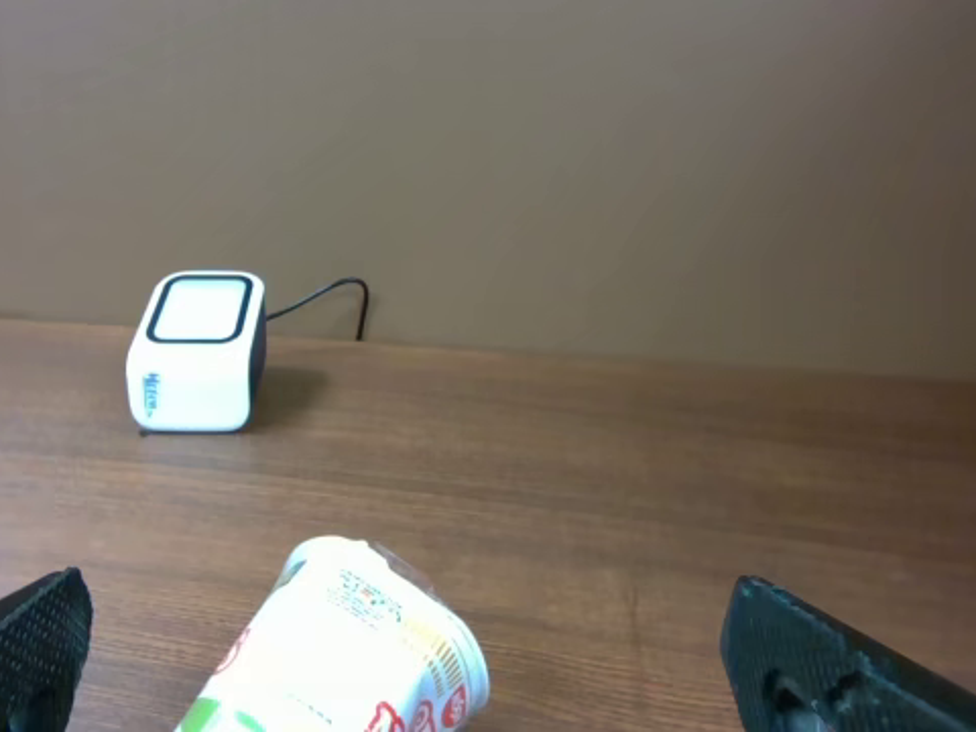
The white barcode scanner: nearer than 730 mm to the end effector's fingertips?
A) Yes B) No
A
